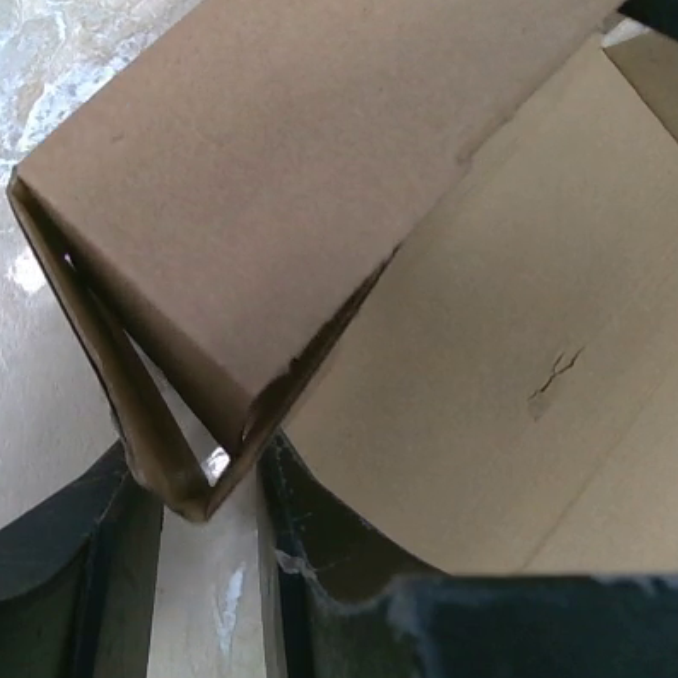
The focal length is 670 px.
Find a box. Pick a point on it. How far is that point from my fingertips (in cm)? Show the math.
Where the fingertips would meet: at (209, 436), depth ≈ 14.8 cm
Box: at (219, 209), depth ≈ 8.8 cm
Forward = object depth - fingertip depth = 8.8 - 14.8 = -6.0 cm
Right of the fingertips ≈ 0.5 cm
Down from the fingertips ≈ -4.0 cm
Straight-line distance = √(forward² + right² + down²) = √((-6.0)² + 0.5² + (-4.0)²) = 7.2 cm
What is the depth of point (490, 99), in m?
0.093
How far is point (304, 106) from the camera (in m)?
0.092
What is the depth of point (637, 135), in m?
0.221
